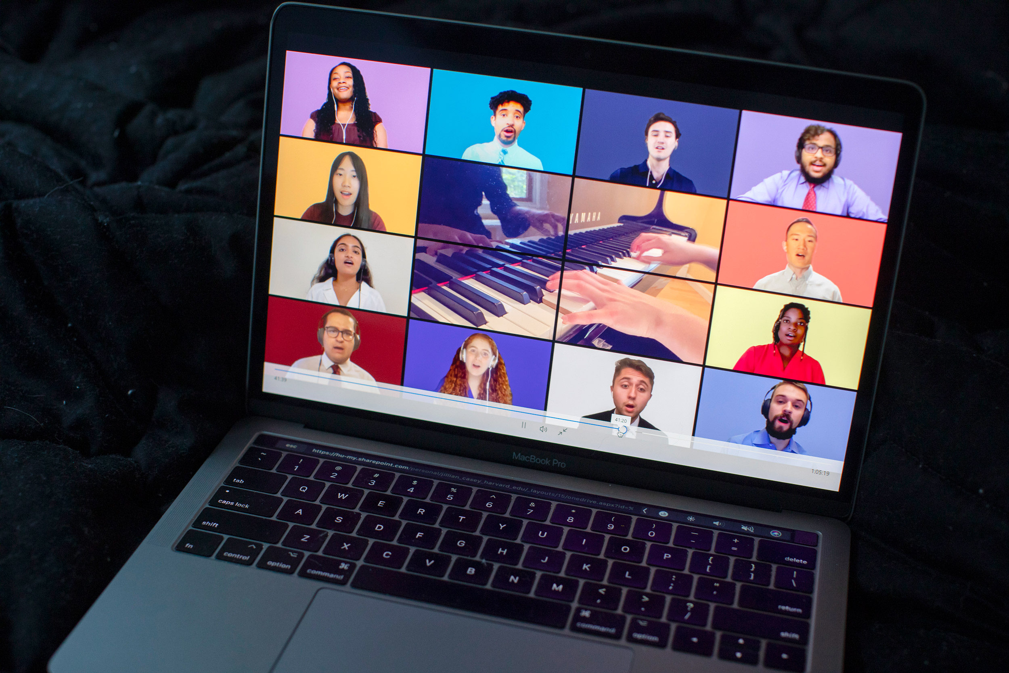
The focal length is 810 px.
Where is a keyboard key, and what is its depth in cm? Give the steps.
Position in the image: (462, 595)
Opposite edges: (355, 575), (567, 617)
Size in pixels = √((567 − 355)² + (617 − 575)²) = 216 px
Actual size ≈ 8.9 cm
Distance = focal length × actual size ÷ size in pixels = 810 × 8.9 ÷ 216 = 33.4 cm
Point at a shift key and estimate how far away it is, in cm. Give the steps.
Position in the image: (240, 525)
Opposite edges: (196, 518), (285, 532)
Size in pixels = √((285 − 196)² + (532 − 518)²) = 90 px
Actual size ≈ 4.0 cm
Distance = focal length × actual size ÷ size in pixels = 810 × 4.0 ÷ 90 = 36.0 cm
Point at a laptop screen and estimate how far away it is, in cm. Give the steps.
Position in the image: (578, 259)
Opposite edges: (260, 219), (871, 310)
Size in pixels = √((871 − 260)² + (310 − 219)²) = 618 px
Actual size ≈ 28.5 cm
Distance = focal length × actual size ÷ size in pixels = 810 × 28.5 ÷ 618 = 37.4 cm
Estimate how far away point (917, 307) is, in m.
0.423
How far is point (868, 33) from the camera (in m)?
0.427
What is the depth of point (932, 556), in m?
0.366
